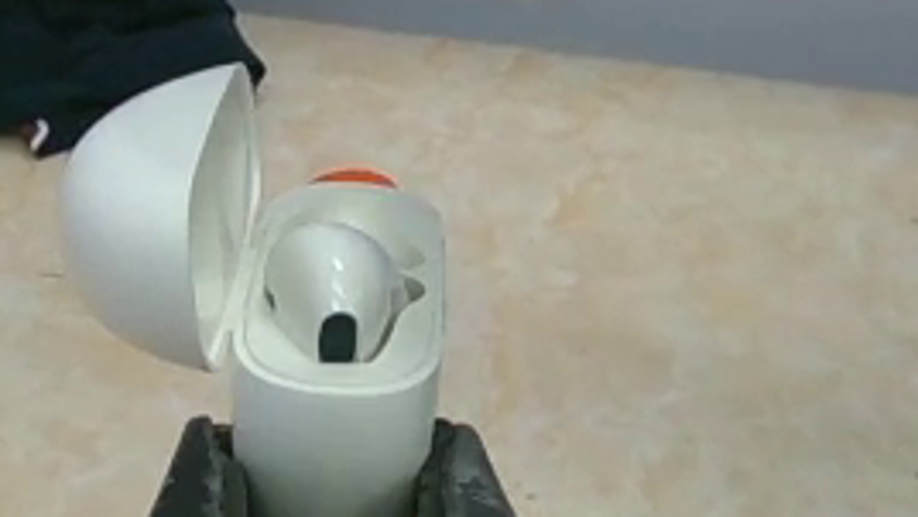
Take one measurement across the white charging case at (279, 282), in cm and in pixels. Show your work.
Real size ≈ 4.6 cm
Opposite edges: (142, 98), (419, 468)
Size in the image = √((419 − 142)² + (468 − 98)²) = 462 px
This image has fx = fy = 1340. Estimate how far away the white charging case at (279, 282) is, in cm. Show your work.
Depth = focal length × real size / size in the image = 1340 × 4.6 / 462 = 13.3 cm
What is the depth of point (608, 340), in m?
0.549
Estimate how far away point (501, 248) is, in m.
0.607
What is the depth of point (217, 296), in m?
0.127
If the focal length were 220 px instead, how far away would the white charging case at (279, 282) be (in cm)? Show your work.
Depth = focal length × real size / size in the image = 220 × 4.6 / 462 = 2.2 cm
